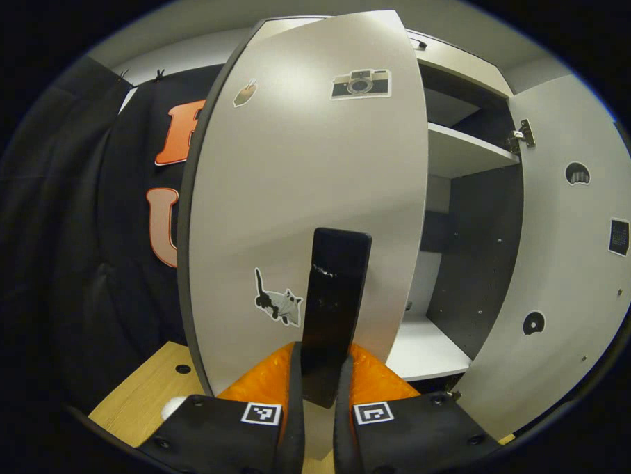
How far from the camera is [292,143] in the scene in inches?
5.68

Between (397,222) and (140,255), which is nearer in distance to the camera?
(397,222)

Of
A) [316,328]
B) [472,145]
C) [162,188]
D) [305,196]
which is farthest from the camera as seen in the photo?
[162,188]

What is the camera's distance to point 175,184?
0.63 metres

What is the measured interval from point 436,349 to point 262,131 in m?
0.51

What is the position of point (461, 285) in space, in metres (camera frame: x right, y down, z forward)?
(0.333, 0.122, 0.417)

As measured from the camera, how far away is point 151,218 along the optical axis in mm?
638

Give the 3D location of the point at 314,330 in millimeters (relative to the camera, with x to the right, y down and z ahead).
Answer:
(-1, 59, 114)

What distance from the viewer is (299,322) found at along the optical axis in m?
0.15

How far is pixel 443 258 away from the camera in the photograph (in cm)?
52.2

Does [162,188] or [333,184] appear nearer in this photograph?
[333,184]

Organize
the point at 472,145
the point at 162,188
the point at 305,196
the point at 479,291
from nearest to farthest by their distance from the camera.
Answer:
1. the point at 305,196
2. the point at 472,145
3. the point at 479,291
4. the point at 162,188

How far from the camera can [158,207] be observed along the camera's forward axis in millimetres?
632

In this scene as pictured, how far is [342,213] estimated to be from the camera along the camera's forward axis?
0.14m

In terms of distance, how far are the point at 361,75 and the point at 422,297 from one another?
602 millimetres

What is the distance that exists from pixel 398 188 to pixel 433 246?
480mm

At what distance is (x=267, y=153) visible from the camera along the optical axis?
0.15 m

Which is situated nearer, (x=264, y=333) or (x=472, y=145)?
(x=264, y=333)

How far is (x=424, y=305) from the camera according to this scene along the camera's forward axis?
0.55 m

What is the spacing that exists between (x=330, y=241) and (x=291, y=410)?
9.2 centimetres

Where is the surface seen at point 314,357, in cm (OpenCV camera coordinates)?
(-0.1, 8.0, 11.3)

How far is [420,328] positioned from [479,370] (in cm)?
24.2

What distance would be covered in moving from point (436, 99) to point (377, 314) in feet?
1.43
